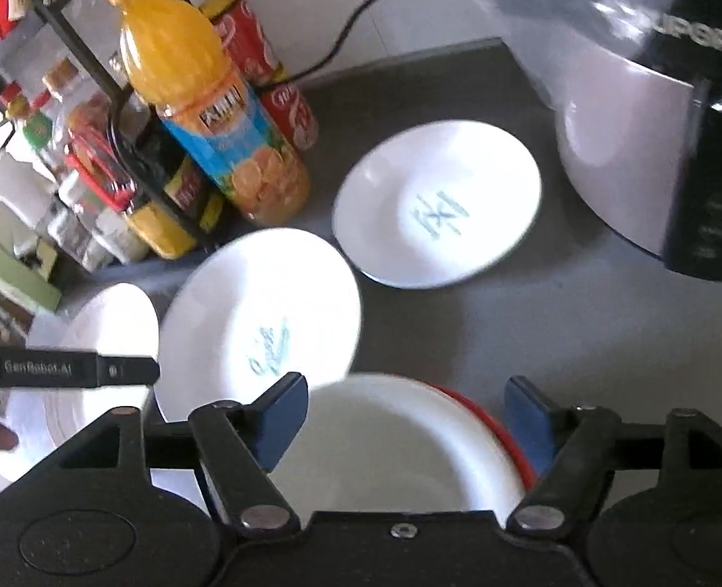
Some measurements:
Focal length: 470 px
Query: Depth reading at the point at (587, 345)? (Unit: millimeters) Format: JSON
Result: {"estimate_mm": 296}
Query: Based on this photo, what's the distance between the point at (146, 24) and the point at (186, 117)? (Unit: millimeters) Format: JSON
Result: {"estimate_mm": 89}
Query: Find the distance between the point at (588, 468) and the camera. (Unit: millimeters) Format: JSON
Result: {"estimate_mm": 66}
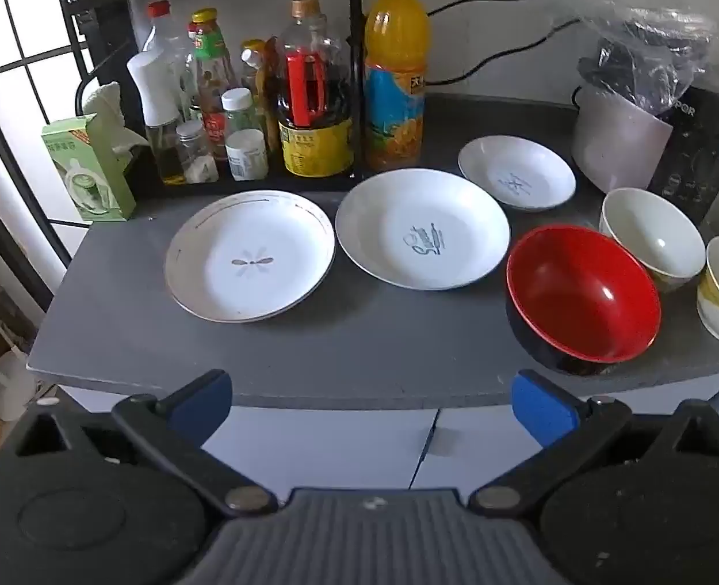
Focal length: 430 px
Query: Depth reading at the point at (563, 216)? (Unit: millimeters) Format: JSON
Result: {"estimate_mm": 554}
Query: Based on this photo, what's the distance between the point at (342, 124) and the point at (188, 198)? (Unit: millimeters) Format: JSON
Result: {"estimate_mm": 258}
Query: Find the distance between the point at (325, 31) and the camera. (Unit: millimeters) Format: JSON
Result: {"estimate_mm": 450}
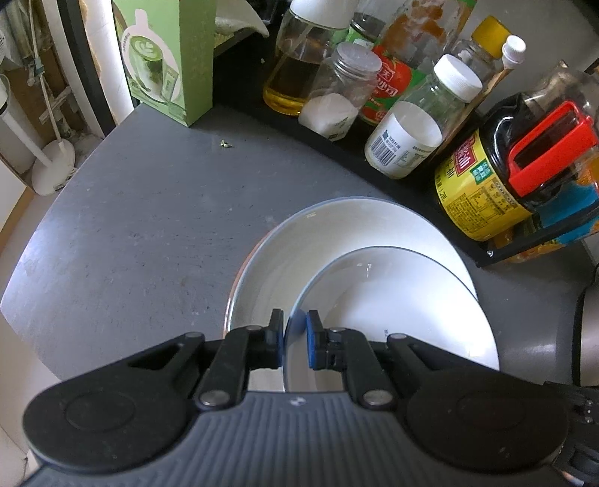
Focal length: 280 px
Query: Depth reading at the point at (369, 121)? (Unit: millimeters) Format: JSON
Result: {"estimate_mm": 258}
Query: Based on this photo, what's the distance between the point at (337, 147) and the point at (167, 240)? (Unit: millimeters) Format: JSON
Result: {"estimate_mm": 171}
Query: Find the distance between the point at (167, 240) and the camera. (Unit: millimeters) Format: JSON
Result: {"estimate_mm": 206}
